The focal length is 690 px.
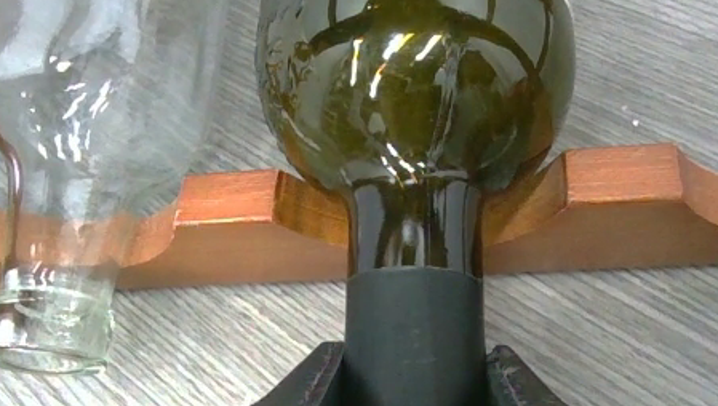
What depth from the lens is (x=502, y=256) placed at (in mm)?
181

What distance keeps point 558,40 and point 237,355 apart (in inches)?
4.77

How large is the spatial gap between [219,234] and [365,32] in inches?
2.68

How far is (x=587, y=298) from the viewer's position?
18.3cm

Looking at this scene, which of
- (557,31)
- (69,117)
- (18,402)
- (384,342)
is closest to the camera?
(384,342)

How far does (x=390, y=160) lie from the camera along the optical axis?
0.136 metres

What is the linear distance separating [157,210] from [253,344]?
1.82 inches

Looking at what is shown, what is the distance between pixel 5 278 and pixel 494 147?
12.3 centimetres

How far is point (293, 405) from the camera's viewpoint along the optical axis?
105 mm

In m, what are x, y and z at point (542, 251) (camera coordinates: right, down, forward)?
(0.048, 0.013, 0.176)

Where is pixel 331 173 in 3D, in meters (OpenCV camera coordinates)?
(-0.005, -0.006, 0.146)

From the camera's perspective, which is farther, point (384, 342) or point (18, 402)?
point (18, 402)

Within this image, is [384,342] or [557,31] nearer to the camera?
[384,342]

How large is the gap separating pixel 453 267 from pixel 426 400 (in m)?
0.027

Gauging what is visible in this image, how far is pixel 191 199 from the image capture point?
0.585 ft

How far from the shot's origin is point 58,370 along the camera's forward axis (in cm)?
17.4

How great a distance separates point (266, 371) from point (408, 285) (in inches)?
3.26

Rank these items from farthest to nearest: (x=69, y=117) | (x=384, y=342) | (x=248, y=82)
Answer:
(x=248, y=82) → (x=69, y=117) → (x=384, y=342)

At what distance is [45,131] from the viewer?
0.186 metres

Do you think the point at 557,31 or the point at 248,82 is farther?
the point at 248,82

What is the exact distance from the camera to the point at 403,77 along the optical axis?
0.135 meters

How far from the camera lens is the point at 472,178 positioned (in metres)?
0.140

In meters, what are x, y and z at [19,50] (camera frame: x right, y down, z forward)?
(-0.086, -0.038, 0.190)
